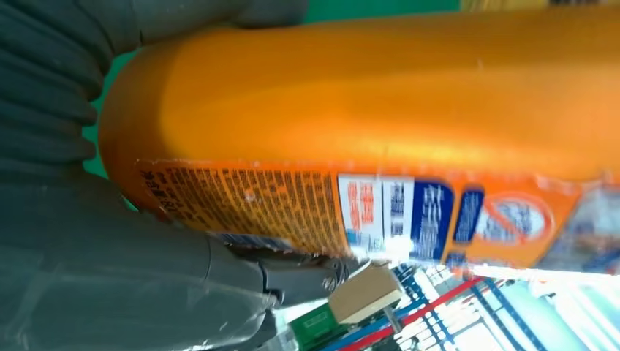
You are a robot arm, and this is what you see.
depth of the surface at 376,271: 43 in
